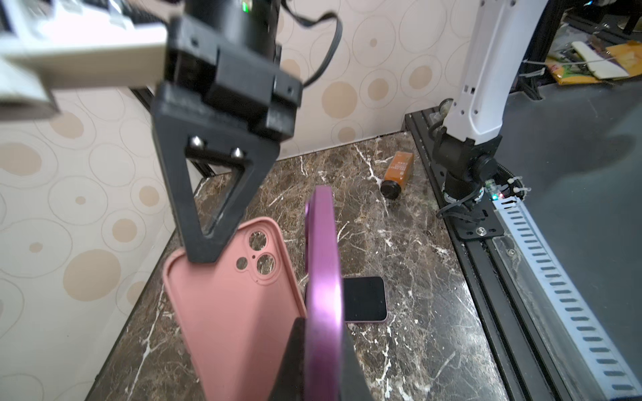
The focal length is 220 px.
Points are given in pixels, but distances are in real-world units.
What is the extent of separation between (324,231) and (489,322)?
0.385m

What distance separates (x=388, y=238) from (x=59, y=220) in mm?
677

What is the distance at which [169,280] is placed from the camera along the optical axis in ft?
0.423

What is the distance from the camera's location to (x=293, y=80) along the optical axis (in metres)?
0.121

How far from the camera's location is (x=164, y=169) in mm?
115

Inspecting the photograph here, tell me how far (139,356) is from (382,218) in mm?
562

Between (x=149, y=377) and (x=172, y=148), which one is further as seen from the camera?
(x=149, y=377)

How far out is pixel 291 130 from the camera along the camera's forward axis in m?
0.130

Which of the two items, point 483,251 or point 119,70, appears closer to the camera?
point 119,70

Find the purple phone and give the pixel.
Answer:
[323, 271]

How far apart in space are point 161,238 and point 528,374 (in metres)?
0.828

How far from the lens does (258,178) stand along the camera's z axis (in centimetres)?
13.9

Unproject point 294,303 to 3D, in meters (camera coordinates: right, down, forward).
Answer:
(-0.018, 0.073, 0.170)

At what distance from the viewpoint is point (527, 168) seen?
1.456ft

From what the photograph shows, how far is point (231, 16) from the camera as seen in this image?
0.125 m

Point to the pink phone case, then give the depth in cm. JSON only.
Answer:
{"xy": [229, 312], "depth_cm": 14.5}

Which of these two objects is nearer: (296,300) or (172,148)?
(172,148)

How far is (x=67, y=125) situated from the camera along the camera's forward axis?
0.496 meters

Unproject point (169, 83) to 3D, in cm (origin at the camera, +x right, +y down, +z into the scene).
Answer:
(-7.2, -5.3, 10.8)
